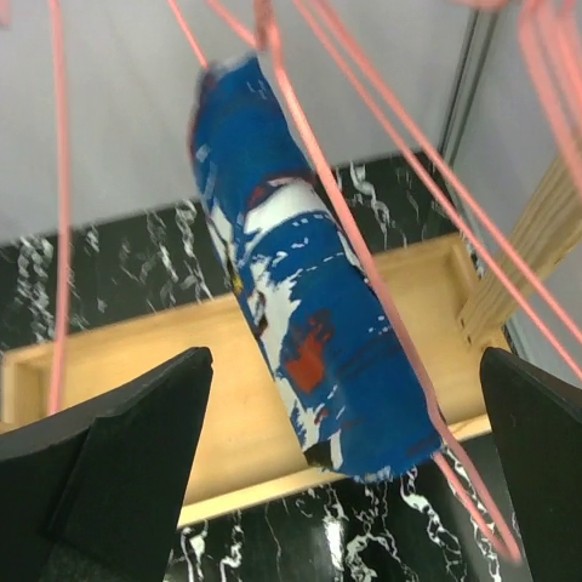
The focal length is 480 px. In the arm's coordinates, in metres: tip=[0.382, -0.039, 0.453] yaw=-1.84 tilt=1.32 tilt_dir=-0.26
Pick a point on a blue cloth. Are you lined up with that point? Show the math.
Blue cloth: pixel (347, 382)
Spot straight below the gripper: (351, 426)
Offset right in the picture ≈ -0.002 m
Offset up in the picture ≈ 0.019 m
Picture right, in the arm's axes = (cos(yaw), sin(yaw)) = (cos(-1.84), sin(-1.84)) = (-0.266, -0.964)
Picture up, in the arm's axes = (-sin(yaw), cos(yaw)) = (0.964, -0.266)
Move = offset right · picture right + offset up · picture up = -0.002 · (-0.266, -0.964) + 0.019 · (0.964, -0.266) = (0.019, -0.003) m
Target = tip + move = (0.382, -0.039) + (0.019, -0.003) = (0.401, -0.042) m
Distance to move = √(0.019² + (-0.003)²) = 0.019 m
Lined up (within 0.02 m)? 0.019 < 0.02, so yes
